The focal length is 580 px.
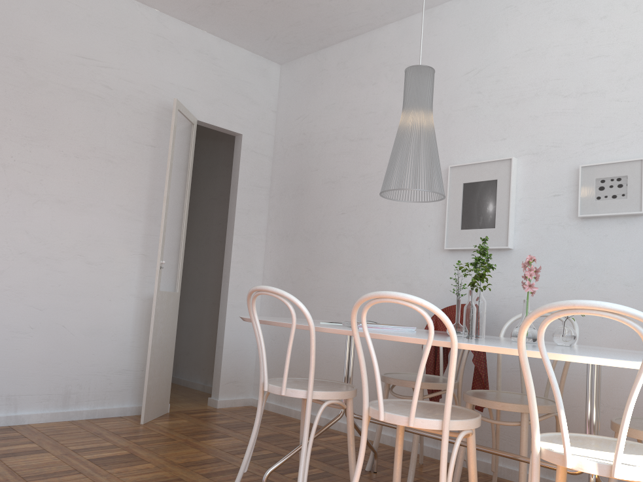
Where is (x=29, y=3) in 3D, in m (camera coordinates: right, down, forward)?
(-1.82, -1.48, 3.66)

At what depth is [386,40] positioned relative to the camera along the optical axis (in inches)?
165

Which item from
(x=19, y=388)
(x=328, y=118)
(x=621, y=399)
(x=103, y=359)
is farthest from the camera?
(x=328, y=118)

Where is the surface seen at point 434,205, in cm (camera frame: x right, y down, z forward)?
(72, -23, 370)

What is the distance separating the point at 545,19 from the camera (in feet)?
10.9

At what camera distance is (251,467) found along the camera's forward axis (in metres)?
2.98

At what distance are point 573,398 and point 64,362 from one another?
3.05 m

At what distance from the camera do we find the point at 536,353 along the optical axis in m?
1.69

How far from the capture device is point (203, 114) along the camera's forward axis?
4.51 m

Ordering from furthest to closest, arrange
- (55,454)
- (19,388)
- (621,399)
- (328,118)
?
(328,118), (19,388), (55,454), (621,399)

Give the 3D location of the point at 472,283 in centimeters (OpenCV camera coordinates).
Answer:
(57, 16, 219)

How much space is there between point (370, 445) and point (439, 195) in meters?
1.34

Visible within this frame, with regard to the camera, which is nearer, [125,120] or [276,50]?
[125,120]

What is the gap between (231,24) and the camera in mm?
4396

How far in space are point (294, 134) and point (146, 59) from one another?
4.18 feet

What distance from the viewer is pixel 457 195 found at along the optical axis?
3533 millimetres

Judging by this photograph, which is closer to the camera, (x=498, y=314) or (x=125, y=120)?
(x=498, y=314)

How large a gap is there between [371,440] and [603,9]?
114 inches

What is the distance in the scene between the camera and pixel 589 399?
1961 millimetres

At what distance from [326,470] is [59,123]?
271 centimetres

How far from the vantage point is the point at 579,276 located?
2.99 metres

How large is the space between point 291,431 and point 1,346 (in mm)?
1880

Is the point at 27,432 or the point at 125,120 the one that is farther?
the point at 125,120
